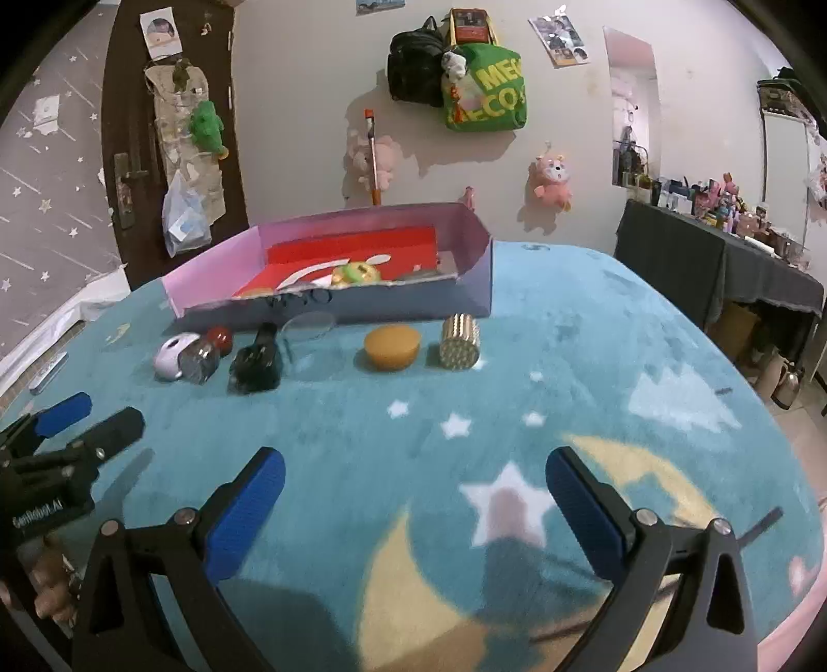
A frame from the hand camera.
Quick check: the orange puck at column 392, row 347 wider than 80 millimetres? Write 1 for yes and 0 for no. 0
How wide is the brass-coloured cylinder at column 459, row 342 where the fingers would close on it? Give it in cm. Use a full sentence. The breadth of the brass-coloured cylinder at column 459, row 342 is about 2.4 centimetres.
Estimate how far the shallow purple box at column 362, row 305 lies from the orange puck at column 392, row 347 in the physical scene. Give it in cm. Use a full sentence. A string stretched from the orange puck at column 392, row 347 to the shallow purple box at column 362, row 305 would measure 6.2 centimetres.
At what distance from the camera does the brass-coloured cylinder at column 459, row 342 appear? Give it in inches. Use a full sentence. Looking through the camera, the brass-coloured cylinder at column 459, row 342 is about 7.5 inches away.
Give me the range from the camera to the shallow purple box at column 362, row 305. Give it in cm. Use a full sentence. The range from the camera to the shallow purple box at column 362, row 305 is 24.3 centimetres.
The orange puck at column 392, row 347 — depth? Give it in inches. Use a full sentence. The orange puck at column 392, row 347 is at a depth of 7.8 inches.
